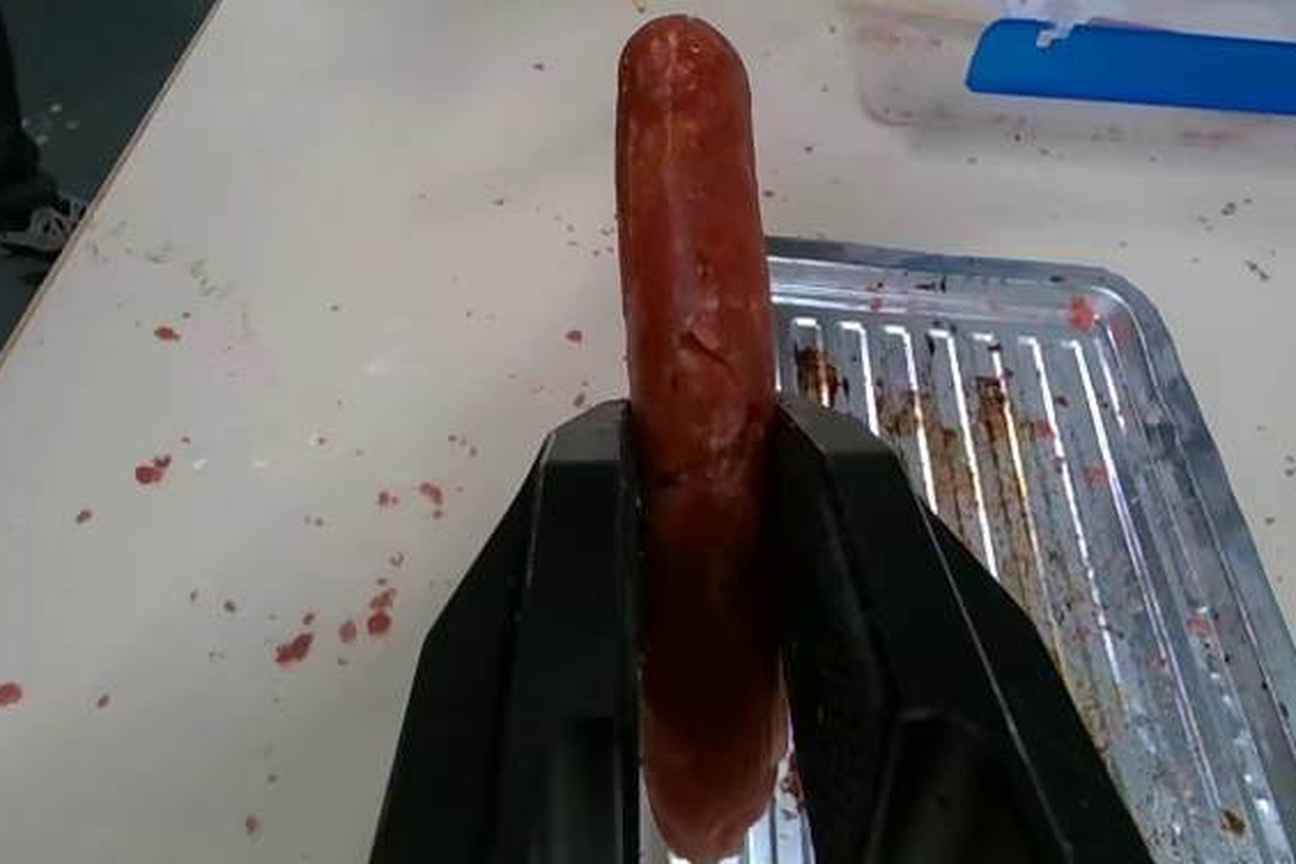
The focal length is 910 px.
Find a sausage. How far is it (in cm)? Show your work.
Pixel: (692, 247)
Endpoints: (683, 16), (721, 856)
Size in the image = sqrt((721 - 683)**2 + (856 - 16)**2) = 841 px
Actual size ~ 9.2 cm
Depth = focal length * actual size / size in the image = 910 * 9.2 / 841 = 10.0 cm
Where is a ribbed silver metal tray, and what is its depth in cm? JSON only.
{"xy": [1028, 394], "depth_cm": 23.4}
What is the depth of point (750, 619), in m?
0.086
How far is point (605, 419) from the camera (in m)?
0.092
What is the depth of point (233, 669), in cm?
17.9
